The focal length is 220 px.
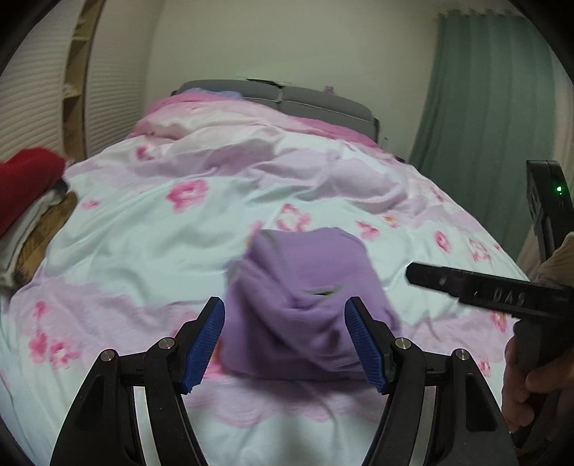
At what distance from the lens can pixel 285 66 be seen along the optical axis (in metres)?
1.558

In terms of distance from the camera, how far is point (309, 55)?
1.494 meters

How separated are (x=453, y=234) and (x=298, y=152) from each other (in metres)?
0.463

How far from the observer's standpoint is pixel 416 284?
0.143m

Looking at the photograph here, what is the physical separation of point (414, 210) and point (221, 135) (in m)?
0.525

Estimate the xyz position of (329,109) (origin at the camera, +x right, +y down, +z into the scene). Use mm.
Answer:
(387, -1145, 1603)

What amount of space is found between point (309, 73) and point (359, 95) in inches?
20.97

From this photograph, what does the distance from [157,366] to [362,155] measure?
550 millimetres

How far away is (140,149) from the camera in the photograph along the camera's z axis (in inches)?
19.40

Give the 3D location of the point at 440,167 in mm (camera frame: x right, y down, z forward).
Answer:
(1490, -729, 1629)

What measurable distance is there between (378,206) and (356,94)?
193.5 centimetres

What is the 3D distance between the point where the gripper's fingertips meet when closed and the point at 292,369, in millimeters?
89

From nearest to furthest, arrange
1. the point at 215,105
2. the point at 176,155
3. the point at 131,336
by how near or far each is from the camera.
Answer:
the point at 131,336 → the point at 176,155 → the point at 215,105

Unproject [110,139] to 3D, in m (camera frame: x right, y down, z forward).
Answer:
(-1.422, -0.857, 1.241)

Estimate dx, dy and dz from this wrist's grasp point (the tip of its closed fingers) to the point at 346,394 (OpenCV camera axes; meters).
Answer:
(0.062, 0.113, 0.043)

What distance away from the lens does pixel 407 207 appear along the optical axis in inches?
20.31

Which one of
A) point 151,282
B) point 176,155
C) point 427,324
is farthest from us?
point 176,155

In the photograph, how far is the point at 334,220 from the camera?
37.6 centimetres

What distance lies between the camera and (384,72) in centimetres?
154.8

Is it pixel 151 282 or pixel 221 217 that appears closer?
pixel 151 282

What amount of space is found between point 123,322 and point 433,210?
760 mm

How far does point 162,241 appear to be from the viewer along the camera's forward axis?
0.912ft

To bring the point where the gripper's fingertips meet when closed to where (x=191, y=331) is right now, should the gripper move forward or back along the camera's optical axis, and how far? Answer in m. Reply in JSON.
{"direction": "back", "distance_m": 0.047}

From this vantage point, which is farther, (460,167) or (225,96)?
(460,167)

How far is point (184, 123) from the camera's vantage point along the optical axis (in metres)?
0.525

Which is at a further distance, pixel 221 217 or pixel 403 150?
pixel 403 150

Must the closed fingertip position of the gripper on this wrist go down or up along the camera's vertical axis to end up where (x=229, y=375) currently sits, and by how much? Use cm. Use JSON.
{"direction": "down", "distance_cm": 10.0}
